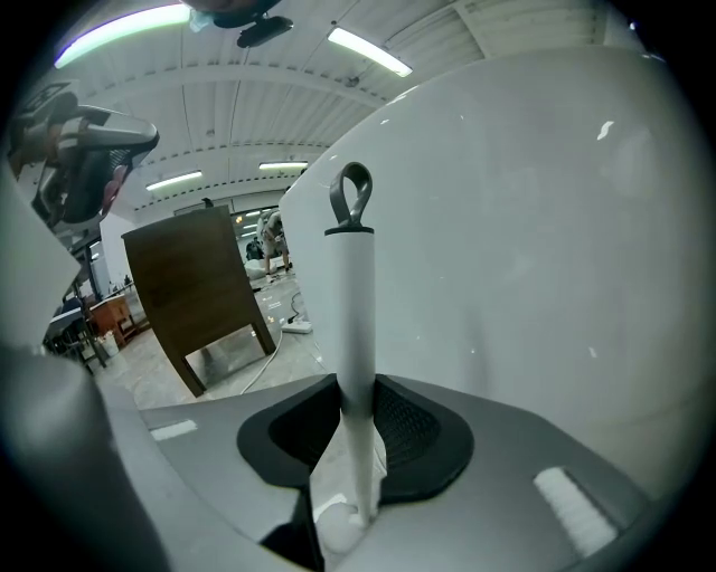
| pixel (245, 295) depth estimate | 65.4 centimetres |
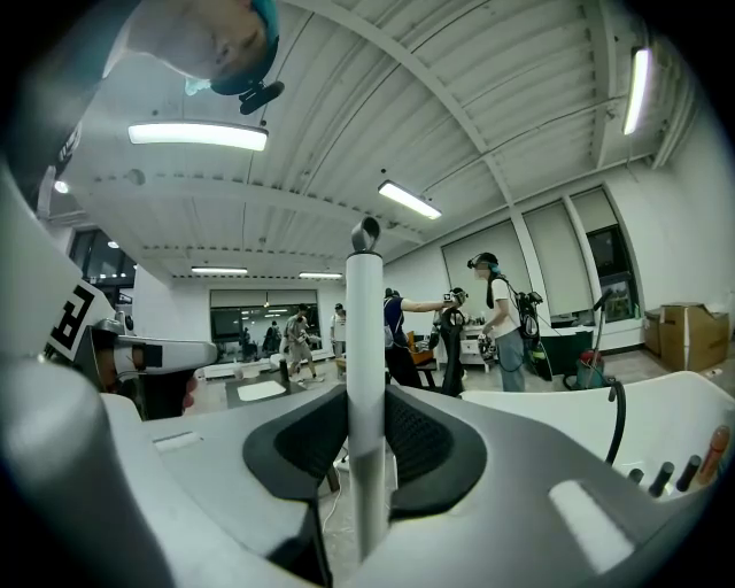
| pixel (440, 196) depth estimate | 235.6 centimetres |
